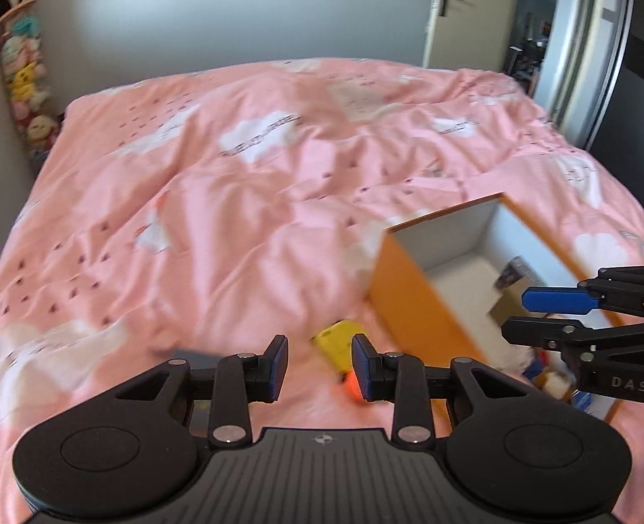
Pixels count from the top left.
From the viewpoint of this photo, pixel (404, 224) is 30.9 cm away.
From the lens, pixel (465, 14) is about 144.4 cm away.
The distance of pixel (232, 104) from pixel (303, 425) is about 59.3 cm.
